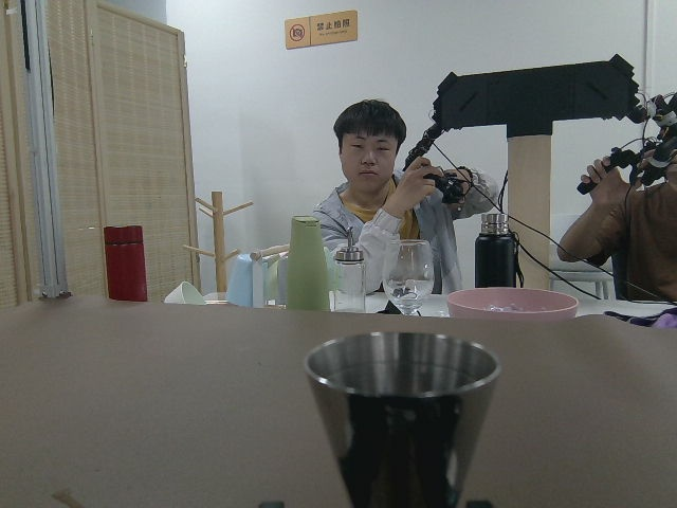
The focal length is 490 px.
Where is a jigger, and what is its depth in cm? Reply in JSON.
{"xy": [403, 397], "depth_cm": 9.7}
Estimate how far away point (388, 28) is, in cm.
247.6
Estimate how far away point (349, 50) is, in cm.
254.4
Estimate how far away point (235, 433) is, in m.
0.335
